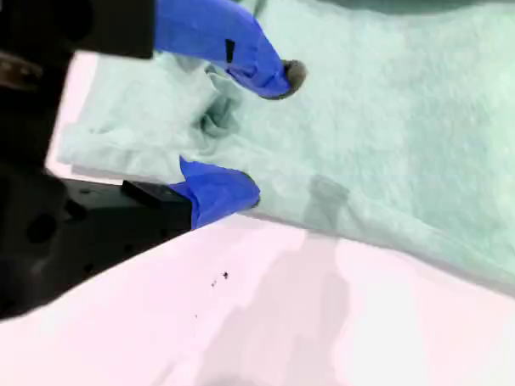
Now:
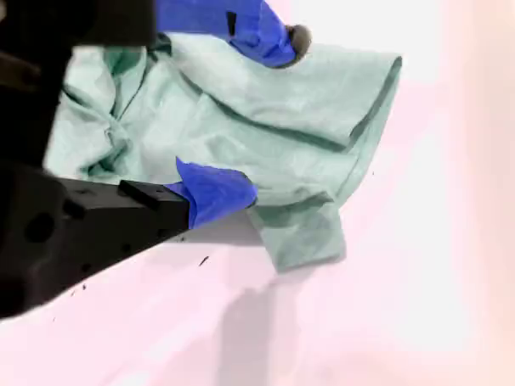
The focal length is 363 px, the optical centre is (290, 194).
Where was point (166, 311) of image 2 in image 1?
[300, 333]
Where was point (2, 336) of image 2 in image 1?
[106, 362]
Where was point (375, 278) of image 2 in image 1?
out of view
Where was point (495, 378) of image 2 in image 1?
out of view
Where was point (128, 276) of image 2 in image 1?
[247, 287]
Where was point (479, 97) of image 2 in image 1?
out of view
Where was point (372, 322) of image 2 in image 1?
out of view
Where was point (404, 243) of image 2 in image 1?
out of view
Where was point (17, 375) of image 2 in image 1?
out of view
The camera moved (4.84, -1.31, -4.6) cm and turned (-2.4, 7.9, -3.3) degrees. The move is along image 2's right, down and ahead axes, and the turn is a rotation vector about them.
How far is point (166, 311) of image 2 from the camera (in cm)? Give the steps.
Match in image 1: (300, 333)
Lens distortion: too large to triangulate
Depth ~ 20.8 cm
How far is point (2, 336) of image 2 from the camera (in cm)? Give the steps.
Match in image 1: (106, 362)
Lens distortion: too large to triangulate
Depth ~ 23.3 cm
